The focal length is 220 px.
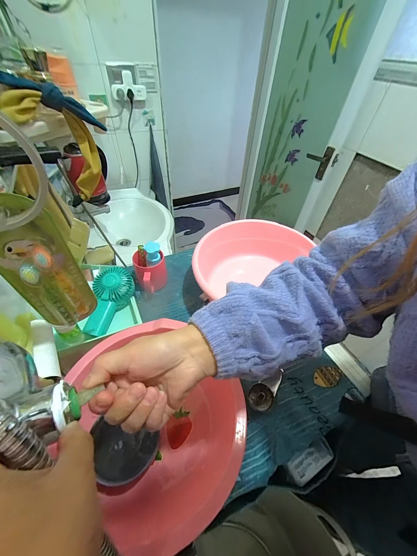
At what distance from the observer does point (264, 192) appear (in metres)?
1.469

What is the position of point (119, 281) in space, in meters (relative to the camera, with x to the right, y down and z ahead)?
(-0.181, 0.007, 0.443)

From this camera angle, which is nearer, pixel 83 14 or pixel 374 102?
pixel 83 14

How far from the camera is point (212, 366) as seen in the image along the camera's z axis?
22.0cm

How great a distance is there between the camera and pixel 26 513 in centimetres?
10.6

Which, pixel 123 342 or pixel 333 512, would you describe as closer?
pixel 123 342

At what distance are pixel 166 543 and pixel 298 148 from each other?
1445mm

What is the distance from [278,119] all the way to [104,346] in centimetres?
138.8

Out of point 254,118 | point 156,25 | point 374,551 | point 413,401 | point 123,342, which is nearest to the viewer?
point 413,401

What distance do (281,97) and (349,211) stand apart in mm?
680

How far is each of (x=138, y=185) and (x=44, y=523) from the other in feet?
4.445

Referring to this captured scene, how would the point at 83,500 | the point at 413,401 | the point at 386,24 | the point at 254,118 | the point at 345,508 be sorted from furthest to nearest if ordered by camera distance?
the point at 254,118
the point at 386,24
the point at 345,508
the point at 413,401
the point at 83,500

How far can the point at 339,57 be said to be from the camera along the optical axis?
2.807ft

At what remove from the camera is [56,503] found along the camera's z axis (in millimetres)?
114

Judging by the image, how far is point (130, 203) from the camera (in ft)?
3.357

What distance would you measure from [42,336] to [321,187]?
4.136ft

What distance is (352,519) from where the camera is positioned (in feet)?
1.663

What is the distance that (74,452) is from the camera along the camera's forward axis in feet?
0.477

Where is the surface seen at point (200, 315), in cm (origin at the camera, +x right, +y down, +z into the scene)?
(-0.9, 4.2, 23.8)

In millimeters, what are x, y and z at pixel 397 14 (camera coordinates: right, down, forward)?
(619, -862, 712)

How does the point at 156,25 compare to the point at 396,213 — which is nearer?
the point at 396,213

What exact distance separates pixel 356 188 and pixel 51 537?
1.353 m

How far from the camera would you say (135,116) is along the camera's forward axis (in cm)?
101.9
